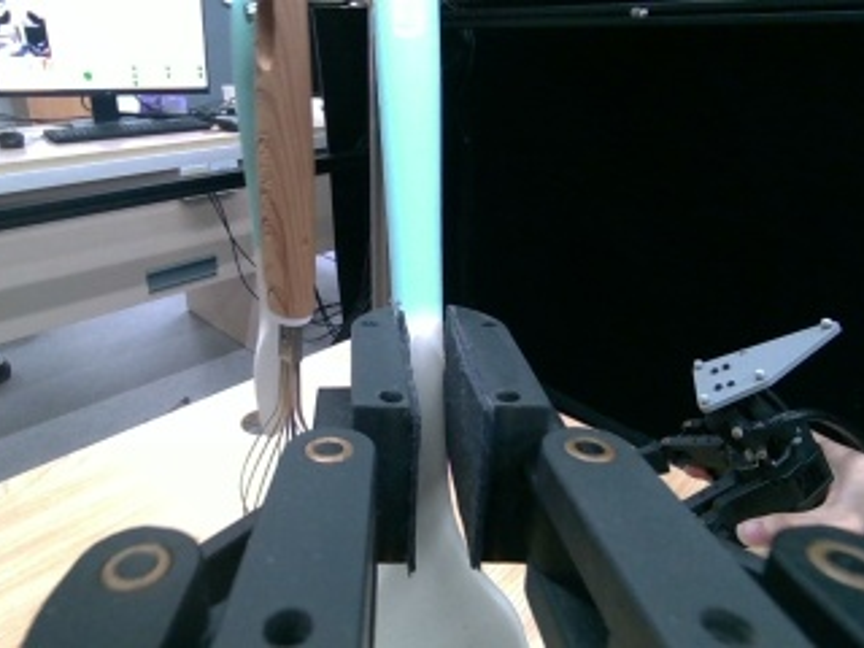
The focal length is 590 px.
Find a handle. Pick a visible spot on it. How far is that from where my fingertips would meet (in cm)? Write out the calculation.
Where the fingertips would meet: at (412, 363), depth: about 11.4 cm
Handle: at (284, 141), depth: about 18.9 cm
Forward = object depth - fingertip depth = 18.9 - 11.4 = 7.5 cm
Right of the fingertips: about -3.5 cm
Down from the fingertips: about -6.7 cm
Straight-line distance = sqrt(forward^2 + right^2 + down^2) = sqrt(7.5^2 + (-3.5)^2 + (-6.7)^2) = 10.6 cm
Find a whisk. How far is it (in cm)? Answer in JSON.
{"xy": [287, 209], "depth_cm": 19.8}
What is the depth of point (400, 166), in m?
0.10
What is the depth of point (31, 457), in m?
1.48
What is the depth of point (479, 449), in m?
0.08
